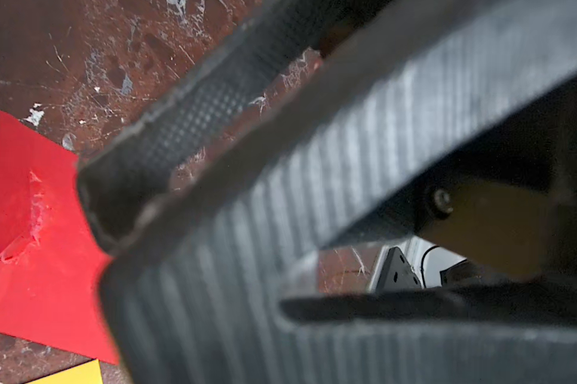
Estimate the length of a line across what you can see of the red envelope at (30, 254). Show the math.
Physical size: about 10.8 cm
Edge pixels: (8, 334), (61, 146)
Size in pixels = sqrt((61 - 8)^2 + (334 - 146)^2) = 195 px
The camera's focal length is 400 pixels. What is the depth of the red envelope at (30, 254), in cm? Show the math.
Depth = focal length * physical size / size in pixels = 400 * 10.8 / 195 = 22.2 cm
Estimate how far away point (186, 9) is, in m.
0.37
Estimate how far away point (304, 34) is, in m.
0.08
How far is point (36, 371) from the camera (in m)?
0.21
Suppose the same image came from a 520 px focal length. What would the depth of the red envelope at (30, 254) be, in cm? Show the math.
Depth = focal length * physical size / size in pixels = 520 * 10.8 / 195 = 28.8 cm
